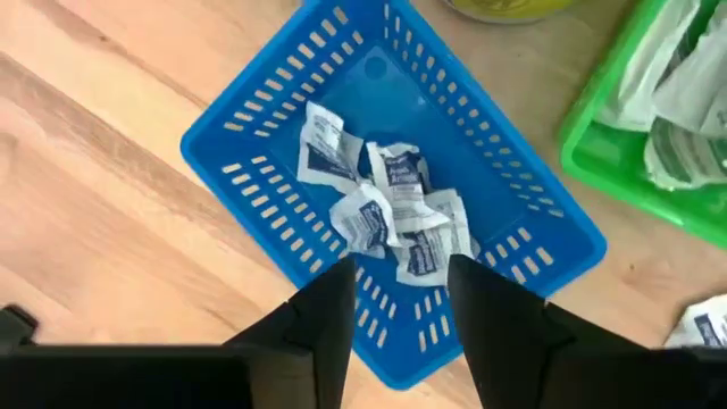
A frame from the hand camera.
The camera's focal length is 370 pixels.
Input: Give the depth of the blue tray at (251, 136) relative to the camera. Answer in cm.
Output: 19 cm, roughly.
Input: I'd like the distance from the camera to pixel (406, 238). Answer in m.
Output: It's about 0.19 m away.
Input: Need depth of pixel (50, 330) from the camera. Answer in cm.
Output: Maybe 26 cm.
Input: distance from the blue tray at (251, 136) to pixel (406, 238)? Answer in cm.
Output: It comes to 9 cm.
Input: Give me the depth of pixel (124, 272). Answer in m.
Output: I'd estimate 0.24 m.
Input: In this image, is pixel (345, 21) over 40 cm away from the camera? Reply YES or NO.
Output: NO
